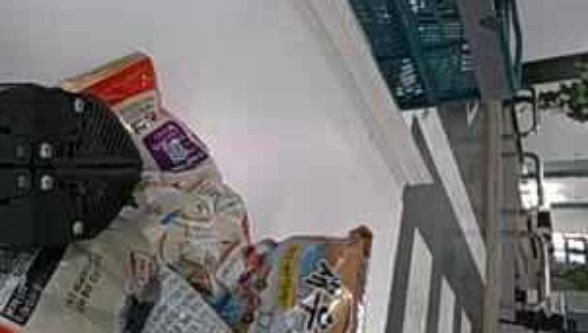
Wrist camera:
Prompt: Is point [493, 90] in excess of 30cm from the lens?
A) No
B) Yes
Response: B) Yes

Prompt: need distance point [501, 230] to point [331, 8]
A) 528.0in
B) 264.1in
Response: B) 264.1in

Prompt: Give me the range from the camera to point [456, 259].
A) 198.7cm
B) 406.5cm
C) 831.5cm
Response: B) 406.5cm

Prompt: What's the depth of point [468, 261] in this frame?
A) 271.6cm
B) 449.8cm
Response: B) 449.8cm

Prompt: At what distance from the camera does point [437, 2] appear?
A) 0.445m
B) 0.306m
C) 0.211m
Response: A) 0.445m

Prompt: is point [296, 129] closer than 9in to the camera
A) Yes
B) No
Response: B) No

